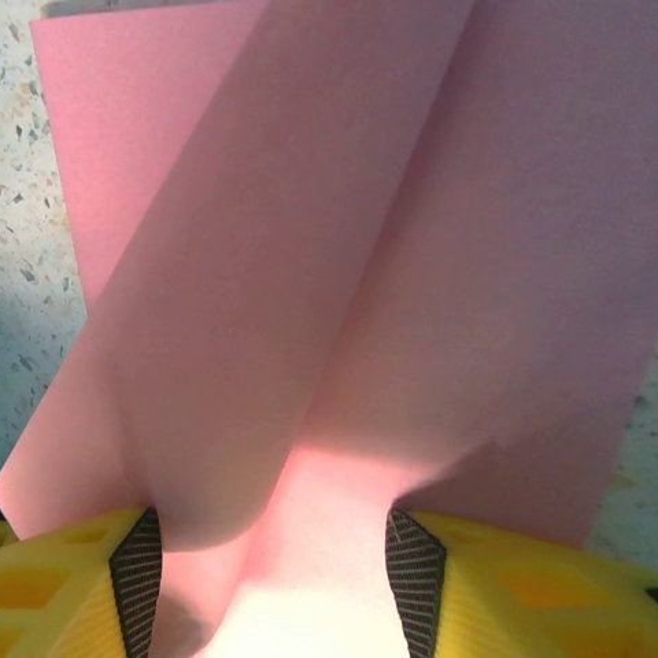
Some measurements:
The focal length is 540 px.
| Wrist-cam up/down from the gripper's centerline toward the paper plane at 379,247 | up |
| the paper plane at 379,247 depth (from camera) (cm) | 7.3 |
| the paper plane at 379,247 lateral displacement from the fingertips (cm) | right by 1.3 |
